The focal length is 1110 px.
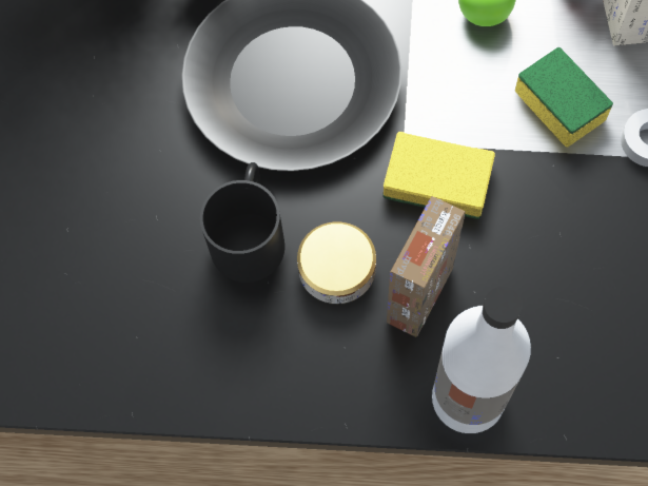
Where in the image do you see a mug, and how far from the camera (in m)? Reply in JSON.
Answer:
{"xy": [243, 228], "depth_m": 1.233}

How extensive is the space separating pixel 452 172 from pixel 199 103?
302 mm

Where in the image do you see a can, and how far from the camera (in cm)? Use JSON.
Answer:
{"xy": [336, 263], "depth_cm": 118.1}

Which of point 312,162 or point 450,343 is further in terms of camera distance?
point 312,162

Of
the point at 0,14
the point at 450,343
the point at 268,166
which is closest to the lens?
the point at 450,343

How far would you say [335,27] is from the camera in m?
1.323

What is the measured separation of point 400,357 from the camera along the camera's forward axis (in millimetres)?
1176

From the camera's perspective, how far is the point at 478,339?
0.935 meters

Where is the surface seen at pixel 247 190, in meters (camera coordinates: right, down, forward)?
(-0.082, -0.056, 1.180)

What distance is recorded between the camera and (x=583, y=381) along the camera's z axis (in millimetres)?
1161

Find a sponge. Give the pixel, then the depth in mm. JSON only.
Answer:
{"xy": [438, 173], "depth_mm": 1222}

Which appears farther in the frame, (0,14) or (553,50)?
(0,14)

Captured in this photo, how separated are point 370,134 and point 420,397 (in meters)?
0.303

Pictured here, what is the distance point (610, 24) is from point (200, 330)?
600 millimetres

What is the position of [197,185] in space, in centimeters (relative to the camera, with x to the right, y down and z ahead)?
(-14.4, -6.6, 125.9)

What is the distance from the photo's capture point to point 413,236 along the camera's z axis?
3.473 feet

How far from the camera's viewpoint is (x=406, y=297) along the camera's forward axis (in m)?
1.088

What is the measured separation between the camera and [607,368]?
45.87 inches

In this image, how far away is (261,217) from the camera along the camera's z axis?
123.7 centimetres

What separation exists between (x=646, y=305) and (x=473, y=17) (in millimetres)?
385
